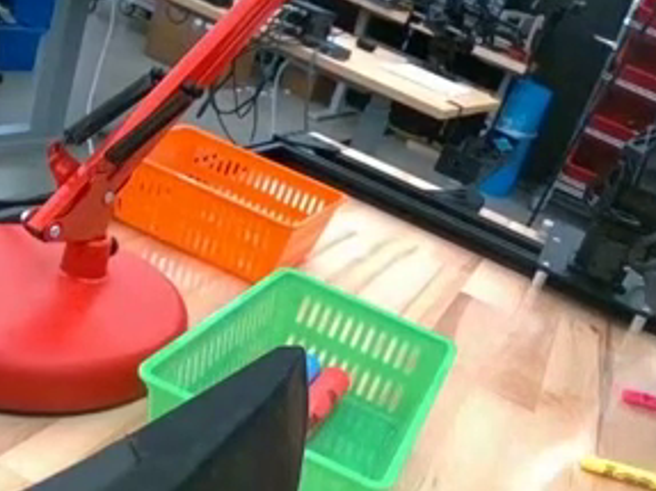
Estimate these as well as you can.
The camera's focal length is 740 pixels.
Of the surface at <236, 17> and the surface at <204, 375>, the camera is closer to the surface at <204, 375>.
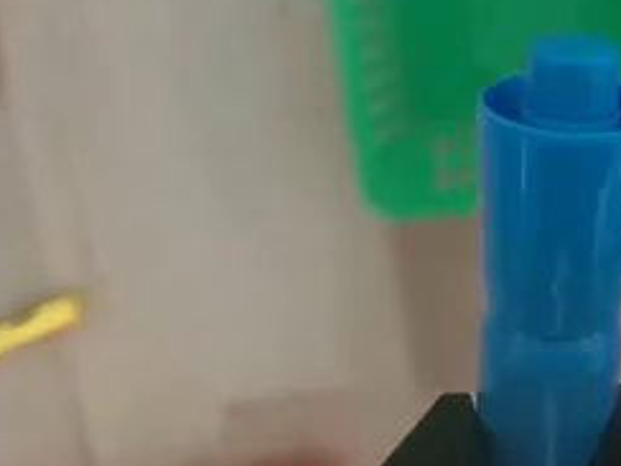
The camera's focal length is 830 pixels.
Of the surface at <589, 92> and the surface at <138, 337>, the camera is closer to the surface at <589, 92>.
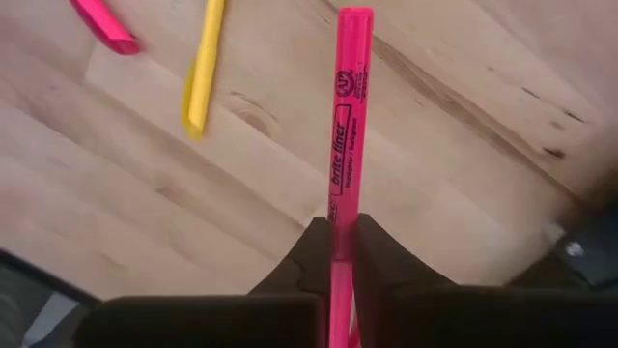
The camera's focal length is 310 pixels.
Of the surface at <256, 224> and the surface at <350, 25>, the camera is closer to the surface at <350, 25>.
